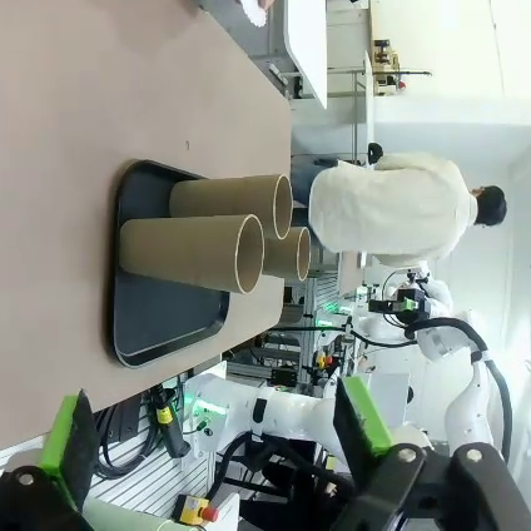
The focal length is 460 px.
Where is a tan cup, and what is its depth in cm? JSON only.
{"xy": [214, 252], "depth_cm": 45.8}
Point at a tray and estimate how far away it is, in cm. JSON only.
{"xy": [159, 317], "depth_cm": 62.5}
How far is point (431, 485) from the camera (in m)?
0.082
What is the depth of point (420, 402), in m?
4.697
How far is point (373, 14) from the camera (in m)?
4.241
